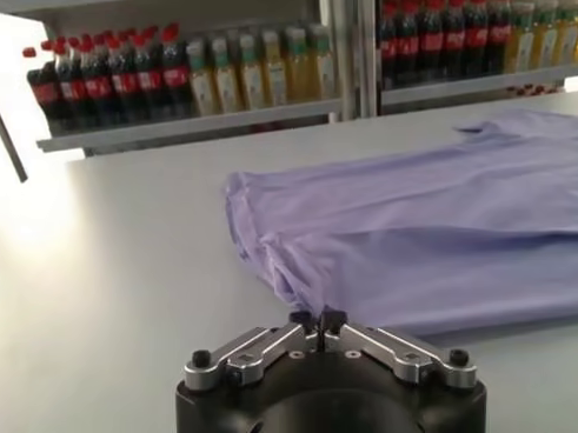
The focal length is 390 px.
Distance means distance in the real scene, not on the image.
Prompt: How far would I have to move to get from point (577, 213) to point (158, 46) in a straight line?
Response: 109.0 cm

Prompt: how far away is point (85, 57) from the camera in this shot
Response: 107.4 cm

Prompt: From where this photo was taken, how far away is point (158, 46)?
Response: 109.6 cm

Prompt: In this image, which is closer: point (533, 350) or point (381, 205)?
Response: point (533, 350)

